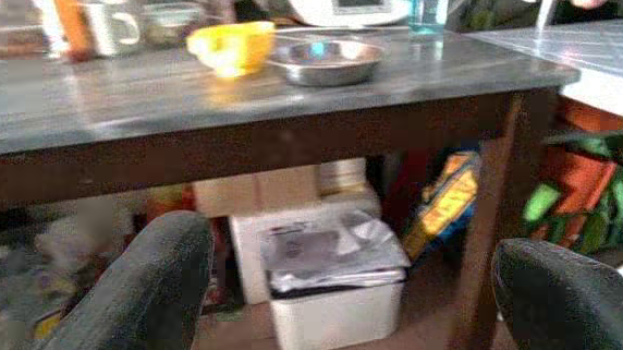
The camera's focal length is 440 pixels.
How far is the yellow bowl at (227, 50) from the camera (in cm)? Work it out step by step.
Physical size ~ 10.6 cm
Opposite edges: (194, 54), (272, 46)
Apparent size = sqrt((272 - 194)**2 + (54 - 46)**2) = 78 px
Depth = focal length * physical size / apparent size = 440 * 10.6 / 78 = 59.8 cm
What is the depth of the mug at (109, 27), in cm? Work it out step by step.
Physical size ~ 7.6 cm
Opposite edges: (93, 31), (137, 21)
Apparent size = sqrt((137 - 93)**2 + (31 - 21)**2) = 45 px
Depth = focal length * physical size / apparent size = 440 * 7.6 / 45 = 74.3 cm
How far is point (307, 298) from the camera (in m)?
0.99
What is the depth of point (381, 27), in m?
0.90
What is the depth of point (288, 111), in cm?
51.8
